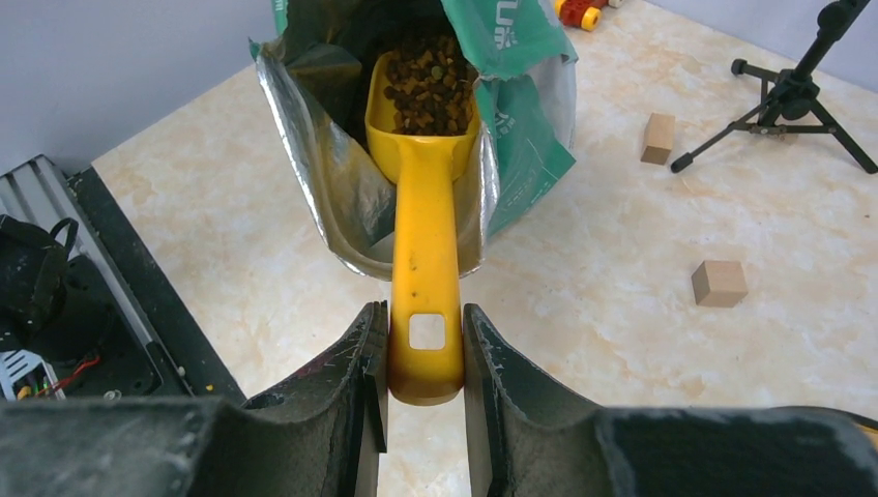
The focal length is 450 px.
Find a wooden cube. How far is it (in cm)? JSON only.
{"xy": [718, 276], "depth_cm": 37.5}
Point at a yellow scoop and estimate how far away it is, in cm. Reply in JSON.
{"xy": [421, 161], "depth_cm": 17.5}
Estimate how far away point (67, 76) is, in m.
0.56
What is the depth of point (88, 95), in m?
0.58
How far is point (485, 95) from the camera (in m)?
0.15
